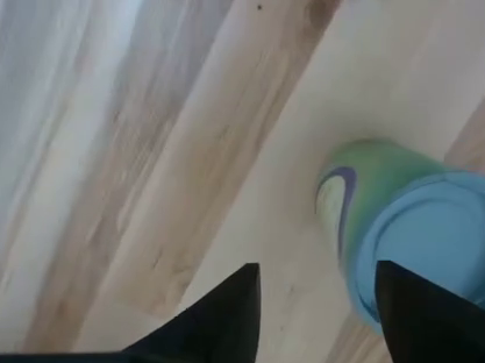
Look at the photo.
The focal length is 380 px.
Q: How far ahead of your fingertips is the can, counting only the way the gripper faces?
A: 2.2cm
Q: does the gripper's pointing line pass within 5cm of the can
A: yes
